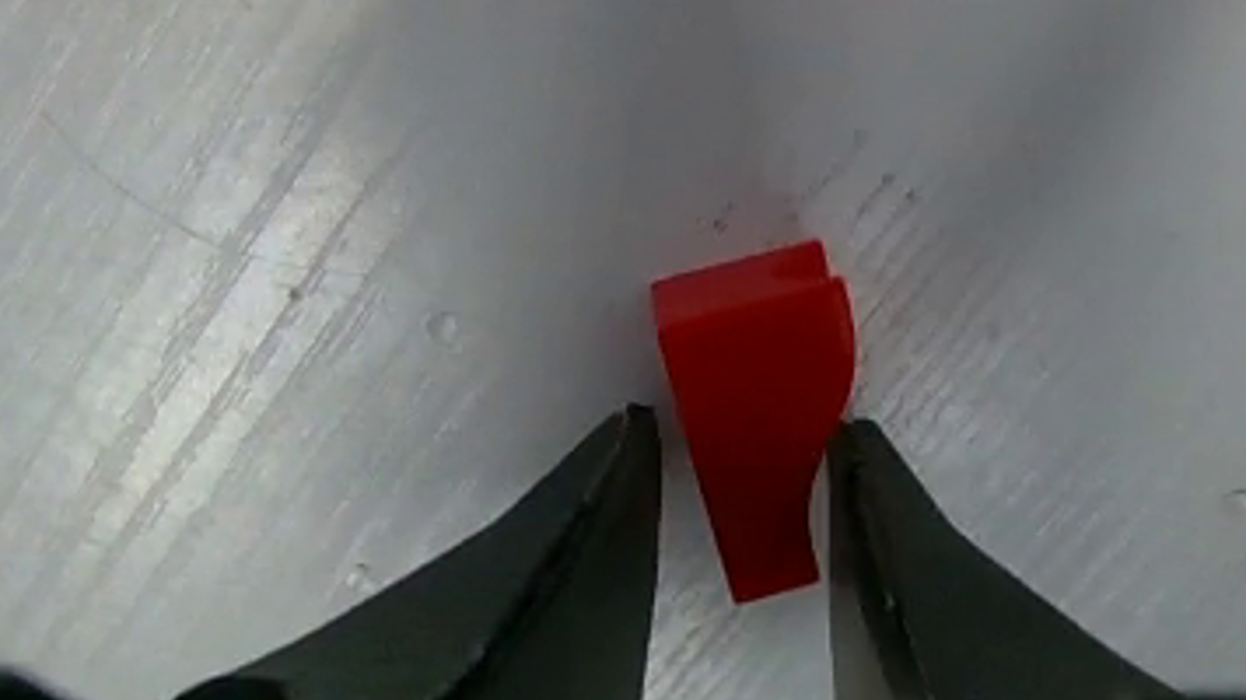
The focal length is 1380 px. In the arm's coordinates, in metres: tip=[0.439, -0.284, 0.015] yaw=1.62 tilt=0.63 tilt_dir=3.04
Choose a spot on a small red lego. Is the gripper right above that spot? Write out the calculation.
Small red lego: pixel (754, 393)
Where the gripper would land: (739, 440)
Offset right in the picture: about 0.001 m
Offset up in the picture: about 0.008 m
Picture right, in the arm's axes = (cos(yaw), sin(yaw)) = (cos(1.62), sin(1.62)) = (-0.049, 0.999)
Picture up, in the arm's axes = (-sin(yaw), cos(yaw)) = (-0.999, -0.049)
Move = offset right * picture right + offset up * picture up = 0.001 * (-0.049, 0.999) + 0.008 * (-0.999, -0.049) = (-0.008, 0.001) m
Target = tip + move = (0.439, -0.284) + (-0.008, 0.001) = (0.431, -0.283) m
Distance to move = sqrt((-0.008)^2 + 0.001^2) = 0.008 m
Lined up (within 0.02 m)? 0.008 < 0.02, so yes
